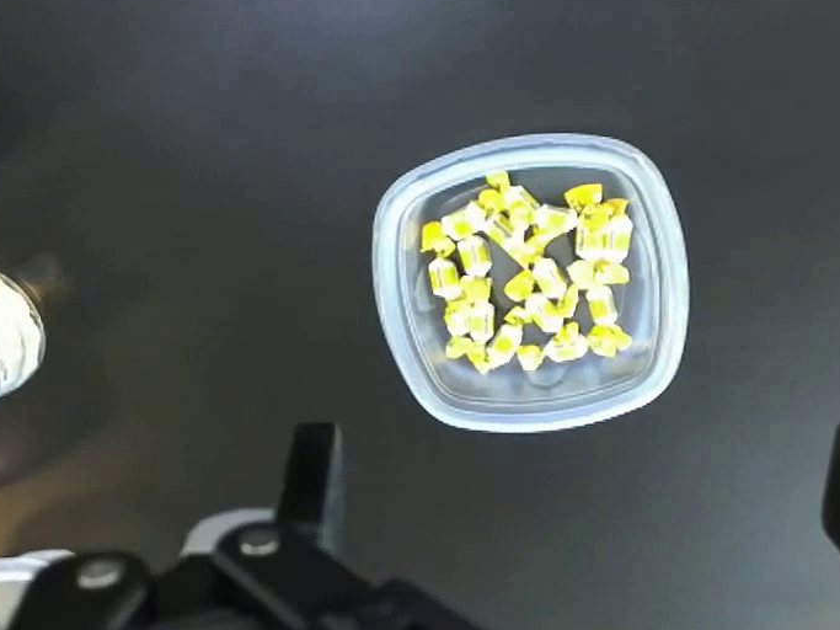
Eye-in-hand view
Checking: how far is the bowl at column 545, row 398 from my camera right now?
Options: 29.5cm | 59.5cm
59.5cm
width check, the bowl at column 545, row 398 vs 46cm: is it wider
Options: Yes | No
No
